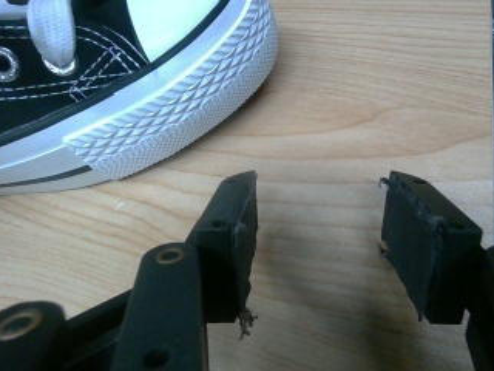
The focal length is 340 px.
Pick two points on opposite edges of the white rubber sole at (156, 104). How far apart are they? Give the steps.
Actual size ≈ 12.3 cm
Edge pixels: (7, 194), (276, 33)
Size in the image = √((276 − 7)² + (194 − 33)²) = 313 px
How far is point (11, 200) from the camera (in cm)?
13.6
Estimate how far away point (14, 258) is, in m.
0.121
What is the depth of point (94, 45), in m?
0.106
